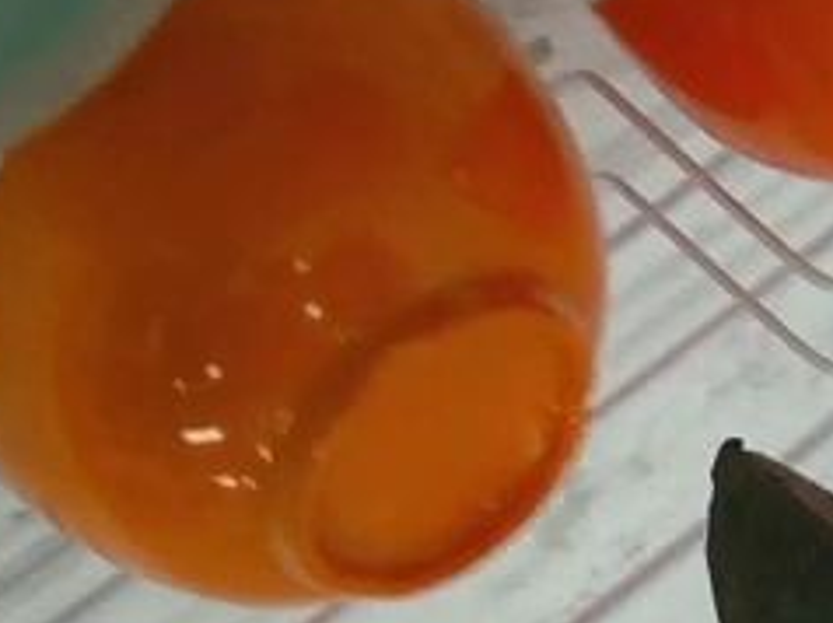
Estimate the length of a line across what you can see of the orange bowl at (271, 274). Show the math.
True span ≈ 10.4 cm
Edges: (61, 527), (541, 87)
Span in the image = √((541 - 61)² + (527 - 87)²) = 651 px
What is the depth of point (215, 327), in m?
0.188
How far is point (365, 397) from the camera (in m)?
0.188
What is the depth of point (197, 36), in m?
0.200
